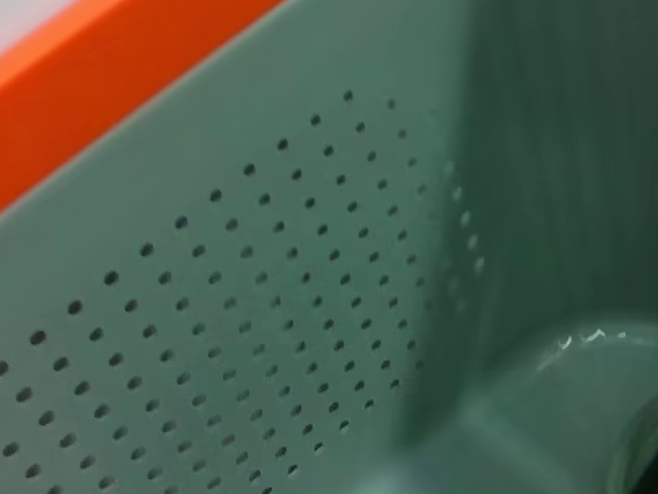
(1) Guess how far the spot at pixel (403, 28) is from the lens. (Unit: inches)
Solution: It's 9 inches away.
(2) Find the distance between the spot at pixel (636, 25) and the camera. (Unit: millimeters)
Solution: Looks like 241 millimeters.
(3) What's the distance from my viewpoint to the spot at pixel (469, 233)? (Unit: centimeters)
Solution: The camera is 29 centimeters from the spot at pixel (469, 233).
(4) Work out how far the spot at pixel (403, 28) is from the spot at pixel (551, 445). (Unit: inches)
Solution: Estimated: 6 inches.
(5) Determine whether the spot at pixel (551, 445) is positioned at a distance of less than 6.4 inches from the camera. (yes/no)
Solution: no
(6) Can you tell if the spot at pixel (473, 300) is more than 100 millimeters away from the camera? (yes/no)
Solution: yes
